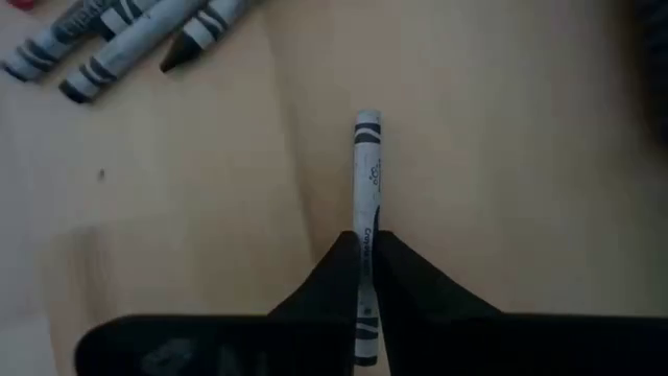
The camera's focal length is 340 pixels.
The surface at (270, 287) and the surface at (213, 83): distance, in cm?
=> Best guess: 7.4 cm.
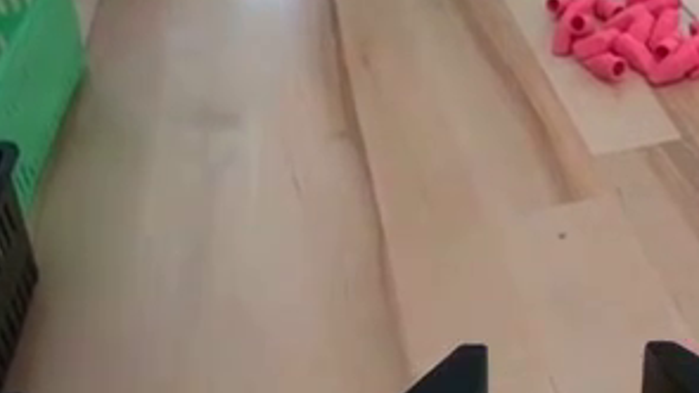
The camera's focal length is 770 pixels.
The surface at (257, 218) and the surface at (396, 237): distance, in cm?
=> Best guess: 5.9 cm.
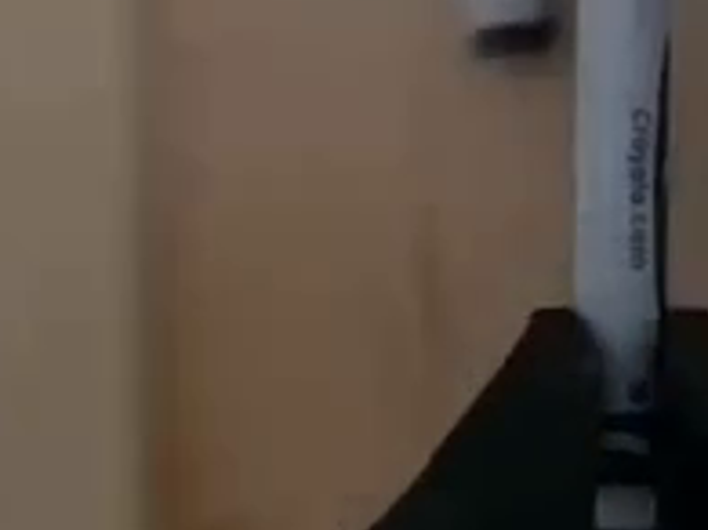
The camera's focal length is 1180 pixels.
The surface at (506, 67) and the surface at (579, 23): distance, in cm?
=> Best guess: 1.4 cm.
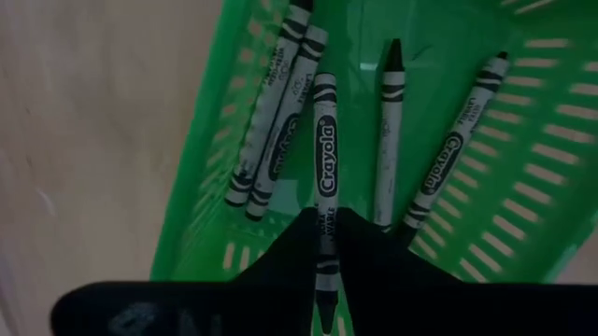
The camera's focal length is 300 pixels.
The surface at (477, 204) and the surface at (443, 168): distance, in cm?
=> Best guess: 1.9 cm.
